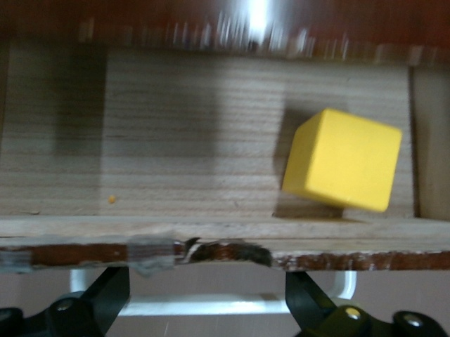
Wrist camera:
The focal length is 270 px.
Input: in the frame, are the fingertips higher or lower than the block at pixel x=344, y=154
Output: The fingertips are lower in the frame.
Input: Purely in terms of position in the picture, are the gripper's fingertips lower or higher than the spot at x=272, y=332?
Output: In the picture, the gripper's fingertips appear higher than the spot at x=272, y=332.
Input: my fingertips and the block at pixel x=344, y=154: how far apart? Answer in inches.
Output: Measured from the fingertips, the block at pixel x=344, y=154 is 4.1 inches away.
